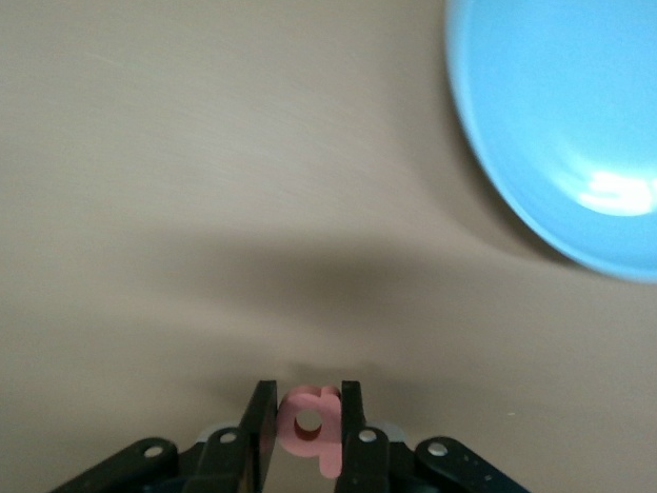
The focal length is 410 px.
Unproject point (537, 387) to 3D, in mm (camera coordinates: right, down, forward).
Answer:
(110, 74, 211)

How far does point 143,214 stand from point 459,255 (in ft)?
0.505

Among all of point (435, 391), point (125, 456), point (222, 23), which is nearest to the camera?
point (125, 456)

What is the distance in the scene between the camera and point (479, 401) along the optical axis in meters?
0.210

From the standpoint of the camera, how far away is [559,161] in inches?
7.69

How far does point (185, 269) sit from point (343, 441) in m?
0.114

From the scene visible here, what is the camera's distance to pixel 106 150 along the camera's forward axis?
0.619 ft

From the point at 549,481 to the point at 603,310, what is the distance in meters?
0.098

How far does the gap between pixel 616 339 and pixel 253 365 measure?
189 mm

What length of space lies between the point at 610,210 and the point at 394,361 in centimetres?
12.9

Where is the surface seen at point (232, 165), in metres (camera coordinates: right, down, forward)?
(-0.045, -0.038, 0.193)

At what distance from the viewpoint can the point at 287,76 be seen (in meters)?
0.190

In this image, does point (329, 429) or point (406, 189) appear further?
point (406, 189)

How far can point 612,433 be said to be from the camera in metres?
0.216

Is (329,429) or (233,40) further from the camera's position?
(233,40)

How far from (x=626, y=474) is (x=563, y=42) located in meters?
0.229

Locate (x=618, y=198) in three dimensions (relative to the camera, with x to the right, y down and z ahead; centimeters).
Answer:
(14.2, -2.3, 19.7)

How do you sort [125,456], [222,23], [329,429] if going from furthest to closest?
[222,23], [329,429], [125,456]

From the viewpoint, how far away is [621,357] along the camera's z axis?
212 mm

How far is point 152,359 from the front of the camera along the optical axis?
19.9 cm

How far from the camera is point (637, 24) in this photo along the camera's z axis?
19.2 cm

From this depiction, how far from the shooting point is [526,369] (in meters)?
0.210
